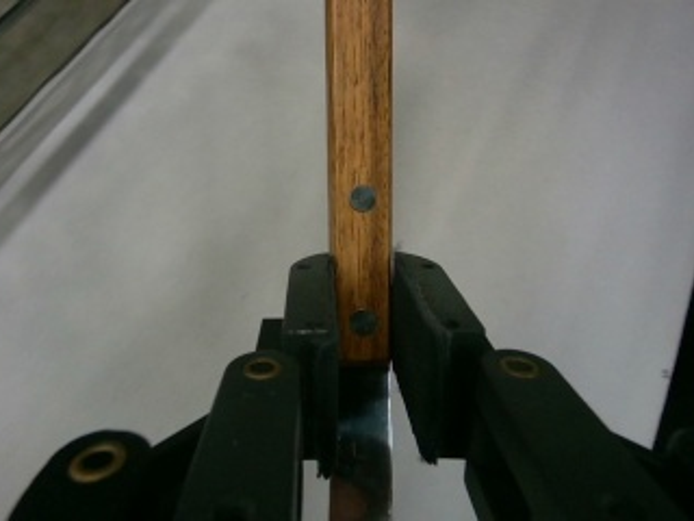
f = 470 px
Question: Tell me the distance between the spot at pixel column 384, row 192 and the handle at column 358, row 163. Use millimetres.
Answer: roughly 7 millimetres

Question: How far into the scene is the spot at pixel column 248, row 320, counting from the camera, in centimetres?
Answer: roughly 15.1 centimetres

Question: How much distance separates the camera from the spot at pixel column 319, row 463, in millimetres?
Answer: roughly 78 millimetres

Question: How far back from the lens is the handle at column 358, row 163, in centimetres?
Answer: roughly 8.8 centimetres

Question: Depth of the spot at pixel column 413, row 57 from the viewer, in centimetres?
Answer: roughly 19.6 centimetres

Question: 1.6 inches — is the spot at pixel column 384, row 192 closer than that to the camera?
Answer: no

